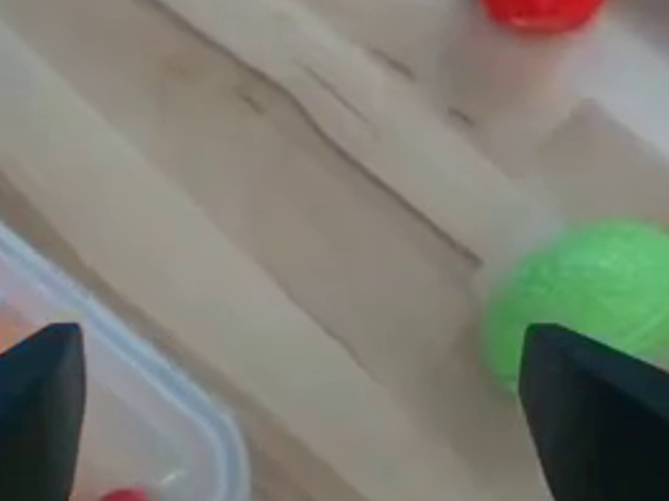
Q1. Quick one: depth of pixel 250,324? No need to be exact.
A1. about 0.31 m

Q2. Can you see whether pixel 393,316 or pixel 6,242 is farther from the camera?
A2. pixel 393,316

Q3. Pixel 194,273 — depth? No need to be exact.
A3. about 0.31 m

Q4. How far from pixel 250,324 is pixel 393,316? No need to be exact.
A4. about 0.05 m

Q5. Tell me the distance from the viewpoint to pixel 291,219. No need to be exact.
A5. about 0.31 m

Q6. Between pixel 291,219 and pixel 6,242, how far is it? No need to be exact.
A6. about 0.11 m

